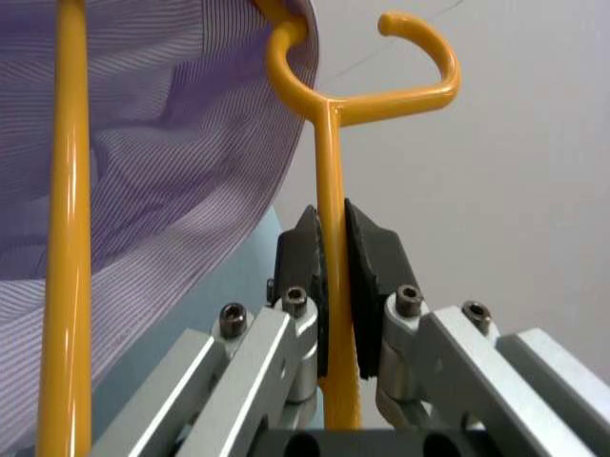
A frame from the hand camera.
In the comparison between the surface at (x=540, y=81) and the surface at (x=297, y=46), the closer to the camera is the surface at (x=297, y=46).
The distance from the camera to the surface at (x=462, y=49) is 66.1 cm.
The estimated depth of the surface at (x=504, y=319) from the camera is 58.9 cm.
